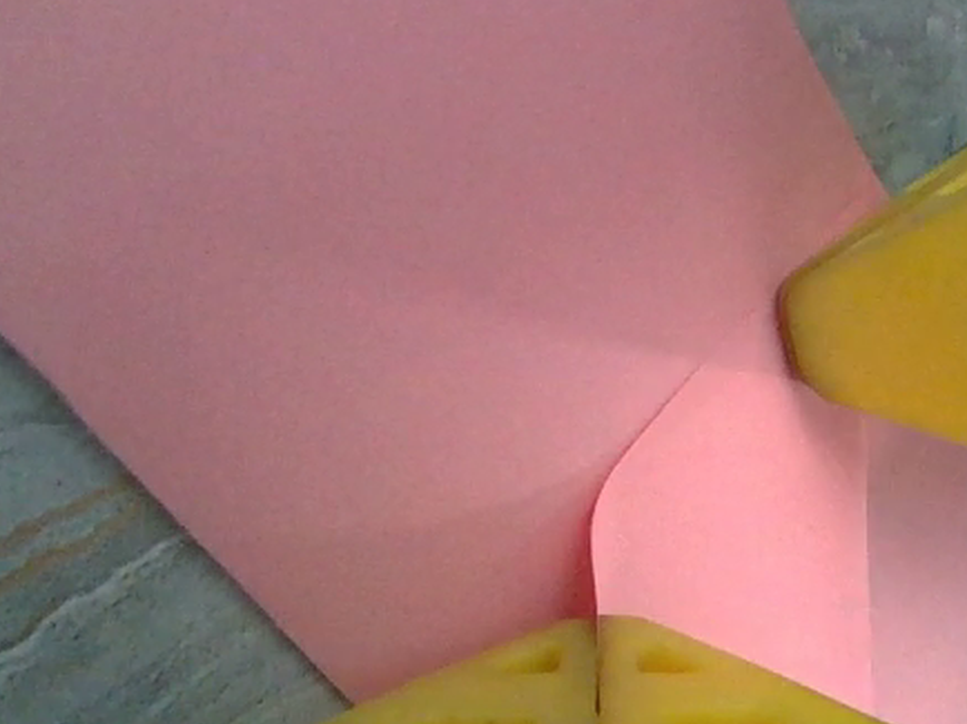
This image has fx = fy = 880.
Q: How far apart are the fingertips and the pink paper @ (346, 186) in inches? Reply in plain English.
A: approx 2.2 inches
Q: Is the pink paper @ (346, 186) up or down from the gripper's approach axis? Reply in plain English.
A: It's up.
